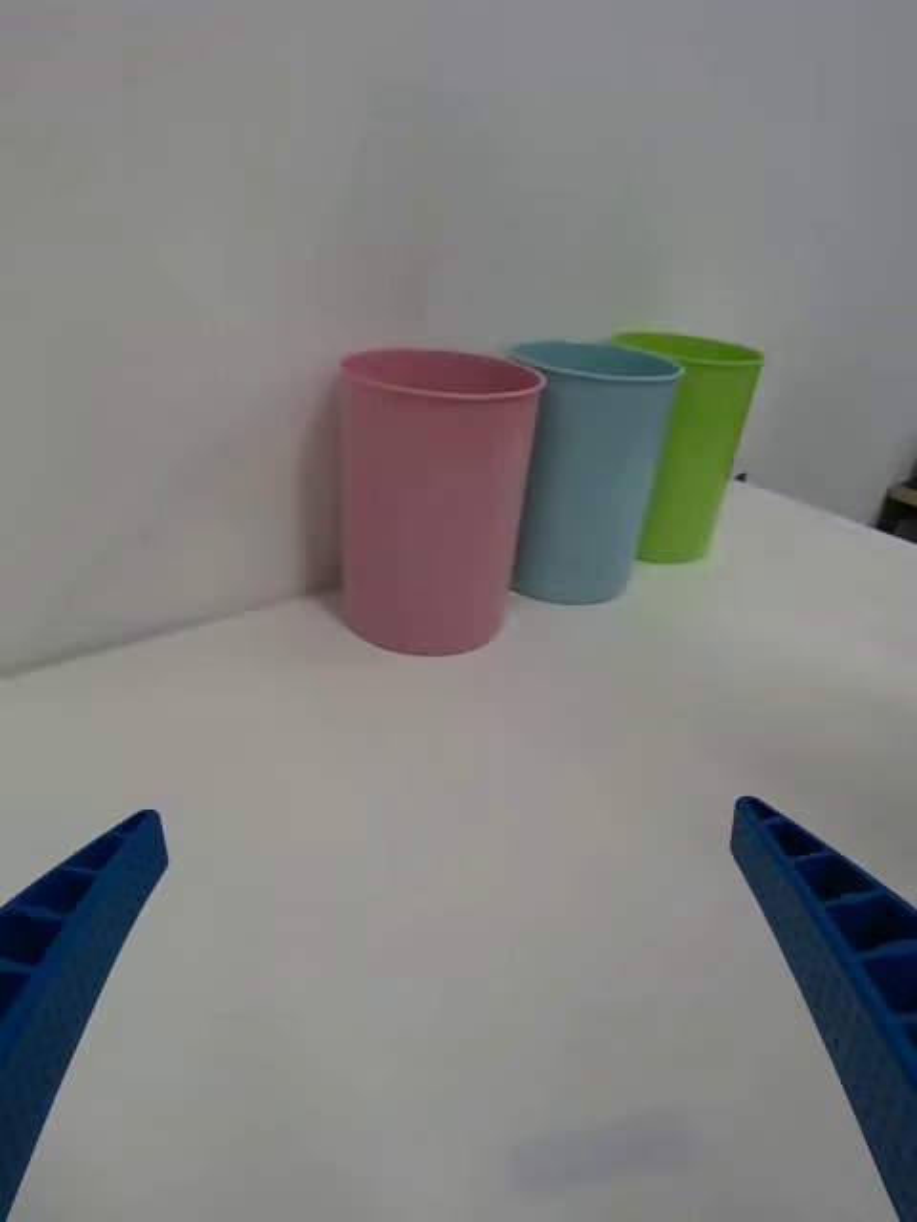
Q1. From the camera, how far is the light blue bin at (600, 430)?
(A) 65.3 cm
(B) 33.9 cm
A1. A

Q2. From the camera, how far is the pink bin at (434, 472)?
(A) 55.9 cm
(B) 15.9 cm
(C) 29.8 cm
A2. A

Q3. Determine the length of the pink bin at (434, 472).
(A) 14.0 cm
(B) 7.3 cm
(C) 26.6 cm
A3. C

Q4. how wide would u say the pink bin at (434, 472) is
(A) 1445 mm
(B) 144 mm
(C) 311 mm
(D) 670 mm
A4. B

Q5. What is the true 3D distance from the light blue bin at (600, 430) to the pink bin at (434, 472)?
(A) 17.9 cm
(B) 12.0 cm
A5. A

